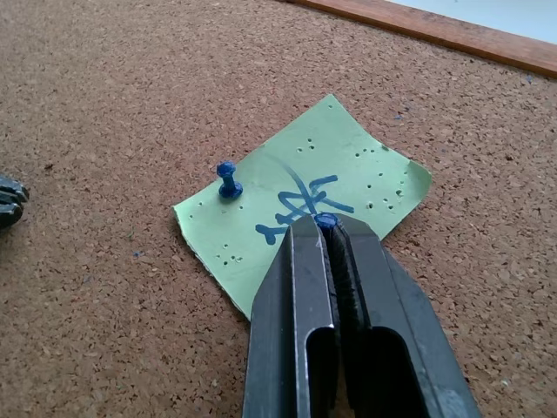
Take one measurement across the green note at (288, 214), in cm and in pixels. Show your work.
Physical span ≈ 7.4 cm
Endpoints: (209, 272), (384, 145)
Span in pixels = √((384 − 209)² + (272 − 145)²) = 216 px
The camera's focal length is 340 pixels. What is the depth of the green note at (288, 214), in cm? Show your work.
Distance = focal length × physical span / span in pixels = 340 × 7.4 / 216 = 11.6 cm
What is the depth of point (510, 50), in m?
0.139
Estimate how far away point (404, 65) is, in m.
0.143
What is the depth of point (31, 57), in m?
0.169
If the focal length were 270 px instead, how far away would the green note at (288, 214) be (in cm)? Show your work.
Distance = focal length × physical span / span in pixels = 270 × 7.4 / 216 = 9.2 cm
